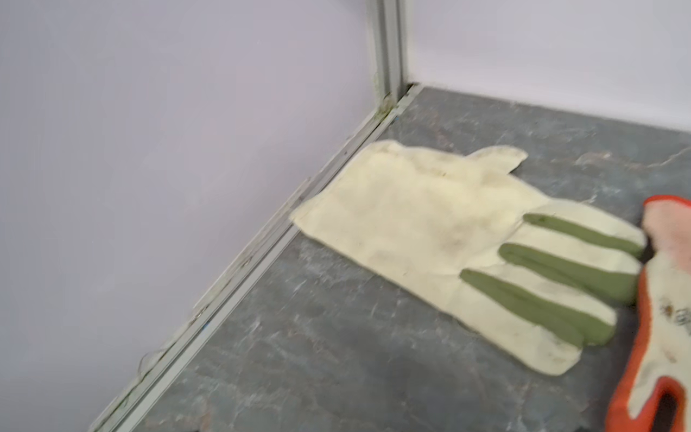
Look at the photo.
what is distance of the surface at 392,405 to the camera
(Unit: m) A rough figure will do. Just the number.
0.21
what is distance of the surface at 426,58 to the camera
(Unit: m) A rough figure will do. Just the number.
0.48
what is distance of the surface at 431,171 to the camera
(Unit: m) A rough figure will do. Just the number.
0.33
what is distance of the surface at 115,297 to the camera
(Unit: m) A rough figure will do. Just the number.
0.26
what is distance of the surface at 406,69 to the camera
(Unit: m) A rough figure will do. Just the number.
0.50
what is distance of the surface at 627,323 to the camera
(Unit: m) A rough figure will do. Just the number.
0.21
